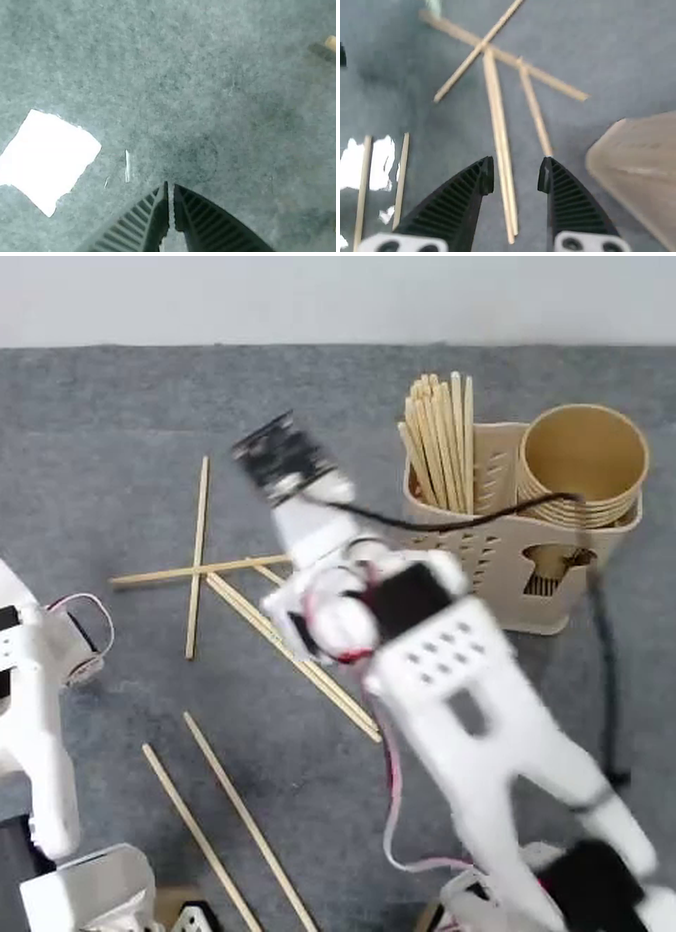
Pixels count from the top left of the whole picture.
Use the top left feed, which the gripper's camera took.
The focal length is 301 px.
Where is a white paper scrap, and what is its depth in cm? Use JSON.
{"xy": [43, 159], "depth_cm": 13.5}
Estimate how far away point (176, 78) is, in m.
0.133
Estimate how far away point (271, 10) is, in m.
0.131
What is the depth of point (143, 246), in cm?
8.8
